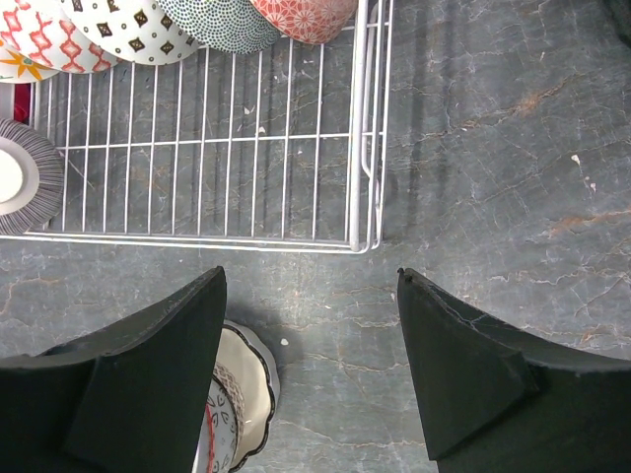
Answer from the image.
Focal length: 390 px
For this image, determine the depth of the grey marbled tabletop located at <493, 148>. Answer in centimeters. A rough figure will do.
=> 31 cm.
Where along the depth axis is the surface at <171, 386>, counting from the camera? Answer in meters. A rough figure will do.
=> 0.09 m.
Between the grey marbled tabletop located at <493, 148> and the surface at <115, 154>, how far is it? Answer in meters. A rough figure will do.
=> 0.38 m.
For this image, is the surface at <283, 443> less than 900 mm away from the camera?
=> Yep.
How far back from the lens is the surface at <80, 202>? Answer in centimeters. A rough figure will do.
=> 43 cm.
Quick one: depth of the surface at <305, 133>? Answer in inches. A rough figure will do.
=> 14 in.
